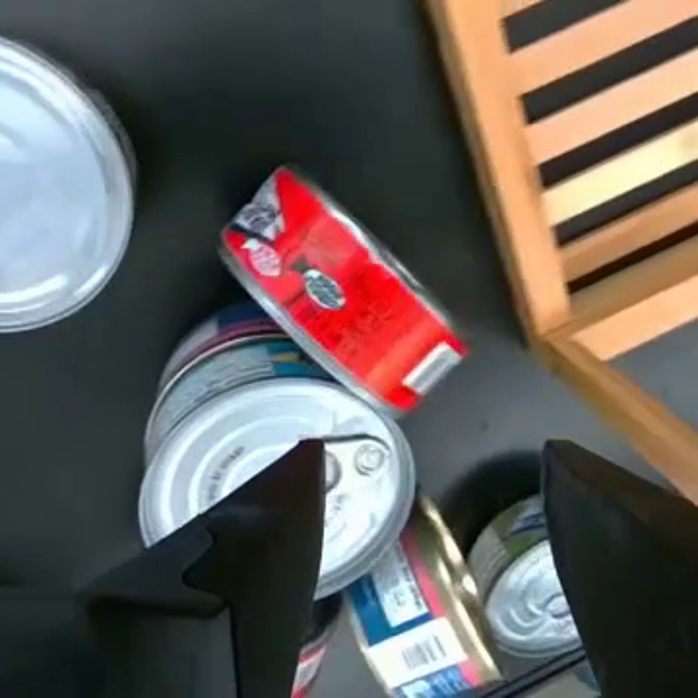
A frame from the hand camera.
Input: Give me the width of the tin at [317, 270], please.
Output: 34 mm
